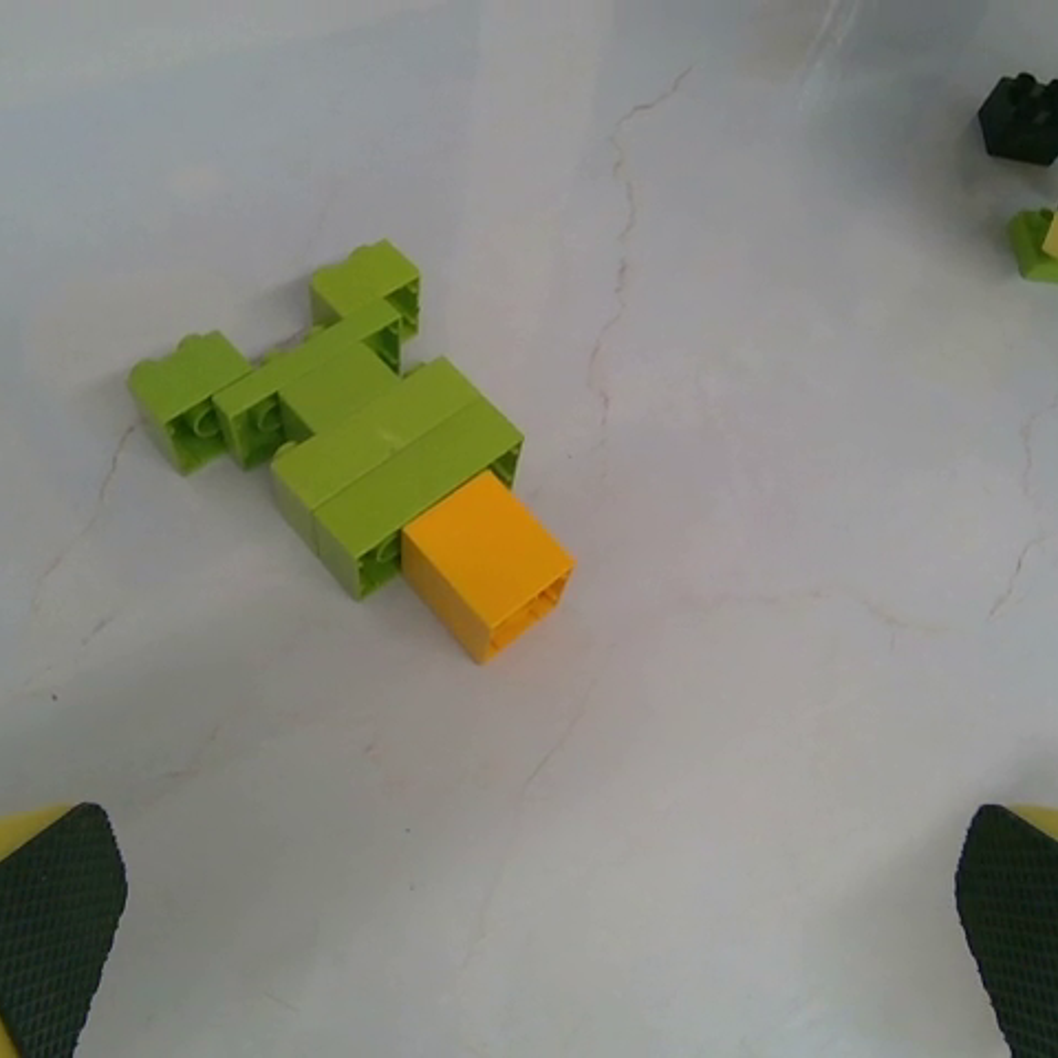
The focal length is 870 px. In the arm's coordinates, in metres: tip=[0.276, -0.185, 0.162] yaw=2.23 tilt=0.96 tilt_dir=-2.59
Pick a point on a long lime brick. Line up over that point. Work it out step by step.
Long lime brick: pixel (360, 523)
Going straight down, the gripper lands at: (455, 939)
Offset right in the image ≈ -0.031 m
Offset up in the image ≈ 0.101 m
Image right, in the arm's axes = (cos(yaw), sin(yaw)) = (cos(2.23), sin(2.23)) = (-0.612, 0.790)
Image up, in the arm's axes = (-sin(yaw), cos(yaw)) = (-0.790, -0.612)
Move = offset right × image right + offset up × image up = -0.031 × (-0.612, 0.790) + 0.101 × (-0.790, -0.612) = (-0.061, -0.086) m
New position = tip + move = (0.276, -0.185) + (-0.061, -0.086) = (0.215, -0.271) m
Distance to move = √((-0.061)² + (-0.086)²) = 0.105 m
Lined up already (within 0.02 m)? 0.105 ≥ 0.02, so no
